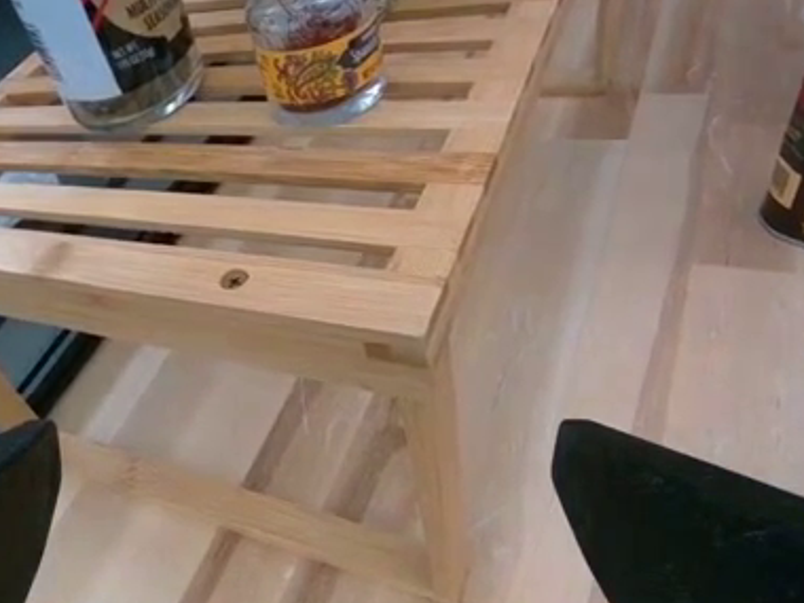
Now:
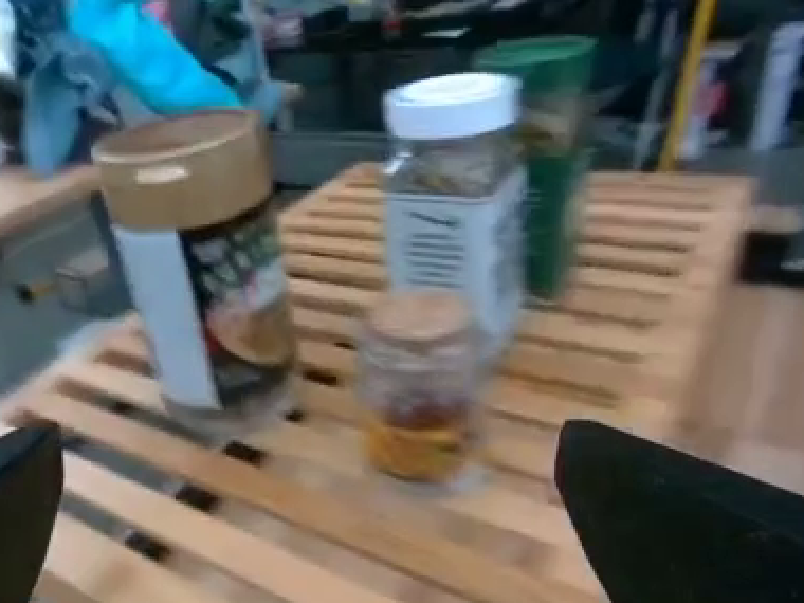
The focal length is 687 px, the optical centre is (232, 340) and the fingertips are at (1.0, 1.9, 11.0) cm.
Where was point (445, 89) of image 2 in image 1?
out of view
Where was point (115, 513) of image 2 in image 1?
[42, 211]
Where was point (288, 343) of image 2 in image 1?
[179, 19]
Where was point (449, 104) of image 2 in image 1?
out of view
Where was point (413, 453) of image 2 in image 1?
[310, 75]
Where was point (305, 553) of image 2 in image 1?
[225, 192]
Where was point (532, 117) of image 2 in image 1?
out of view
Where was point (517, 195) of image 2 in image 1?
out of view
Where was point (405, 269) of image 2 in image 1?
out of view
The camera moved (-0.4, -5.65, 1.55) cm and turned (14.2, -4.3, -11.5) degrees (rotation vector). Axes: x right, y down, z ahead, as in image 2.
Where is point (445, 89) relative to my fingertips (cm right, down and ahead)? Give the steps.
Same point in image 1: out of view, so can't triangulate
Depth by eye ≈ 24.2 cm
Right of the camera = (x − centre x) × depth / focal length = (445 − 232) × 24.2 / 687 = 7.5 cm
Down from the camera = (y − centre y) × depth / focal length = (89 − 340) × 24.2 / 687 = -8.8 cm
From the fingertips = (right, down, depth) − fingertips = (7.5, -8.8, 24.2) − (1.0, 1.9, 11.0) = (6.5, -10.7, 13.2) cm
Between the fingers? no
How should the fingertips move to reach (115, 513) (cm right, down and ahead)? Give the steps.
Same point in image 1: (42, 211)
Lens distortion: small
Corrected for the turn = (42, 211) rotated by (-14.2, 4.3, 11.5) degrees = (111, 354)
Parallax in y = 354 − 513 = -159 px
Pixels from centre = 354 − 340 = 14 px
Depth = (focal length × move down − pixels from centre × move ahead) / parallax = (687 × (-5.65) − 14 × 1.55) / (-159) = (-3881.55 − 21.7) / (-159) = -3903.25 / (-159) = 24.5 cm
Right of the camera = (x − centre x) × depth / focal length = (115 − 232) × 24.5 / 687 = -4.2 cm
Down from the camera = (y − centre y) × depth / focal length = (513 − 340) × 24.5 / 687 = 6.2 cm
From the fingertips = (right, down, depth) − fingertips = (-4.2, 6.2, 24.5) − (1.0, 1.9, 11.0) = (-5.2, 4.3, 13.5) cm
Between the fingers? no
